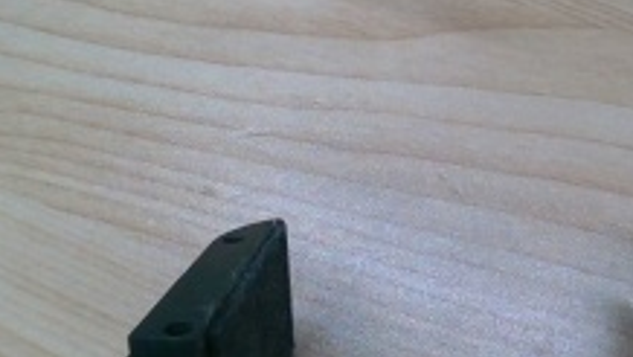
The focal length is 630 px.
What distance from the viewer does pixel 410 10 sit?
0.154 m

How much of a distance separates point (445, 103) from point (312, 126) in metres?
0.029

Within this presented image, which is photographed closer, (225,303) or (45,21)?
(225,303)

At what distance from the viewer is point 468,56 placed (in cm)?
14.3

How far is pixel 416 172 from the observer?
12.8 cm

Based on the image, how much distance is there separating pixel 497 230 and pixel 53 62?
0.108 meters

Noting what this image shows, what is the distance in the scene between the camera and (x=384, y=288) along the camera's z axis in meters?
0.114

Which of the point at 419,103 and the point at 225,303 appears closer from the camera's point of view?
the point at 225,303

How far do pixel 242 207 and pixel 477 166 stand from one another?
48mm

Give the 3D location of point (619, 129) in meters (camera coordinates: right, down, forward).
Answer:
(0.064, -0.011, 0.127)

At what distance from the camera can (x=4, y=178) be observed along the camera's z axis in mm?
141

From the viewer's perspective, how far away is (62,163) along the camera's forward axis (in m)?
0.141

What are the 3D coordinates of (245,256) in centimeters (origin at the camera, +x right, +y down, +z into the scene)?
(-0.9, 1.0, 8.4)

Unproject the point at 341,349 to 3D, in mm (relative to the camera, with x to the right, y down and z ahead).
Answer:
(4, 30, 109)

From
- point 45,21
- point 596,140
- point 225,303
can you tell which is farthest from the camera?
point 45,21

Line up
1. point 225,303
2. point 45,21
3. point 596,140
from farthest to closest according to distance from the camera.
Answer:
point 45,21 > point 596,140 > point 225,303

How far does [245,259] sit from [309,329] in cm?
3.4

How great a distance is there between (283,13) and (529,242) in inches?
3.23

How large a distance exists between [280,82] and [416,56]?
1.23 inches

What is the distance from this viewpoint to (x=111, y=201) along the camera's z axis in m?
0.134

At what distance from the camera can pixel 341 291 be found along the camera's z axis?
4.54 inches

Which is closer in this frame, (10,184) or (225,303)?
(225,303)

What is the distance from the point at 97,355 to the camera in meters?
0.115
